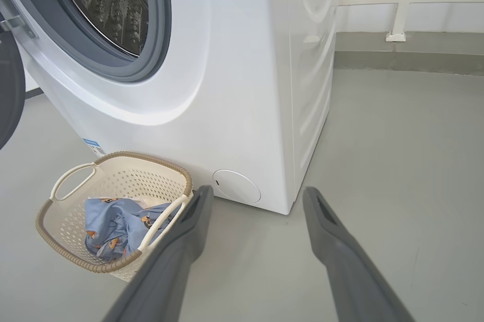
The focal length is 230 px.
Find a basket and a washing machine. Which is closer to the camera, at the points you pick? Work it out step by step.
Basket: pixel (130, 174), depth ≈ 52.9 cm
Washing machine: pixel (182, 73), depth ≈ 31.8 cm
Compare the depths: 31.8 < 52.9
Closer: washing machine
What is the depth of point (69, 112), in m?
0.52
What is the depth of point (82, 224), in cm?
47.1
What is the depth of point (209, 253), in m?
0.43
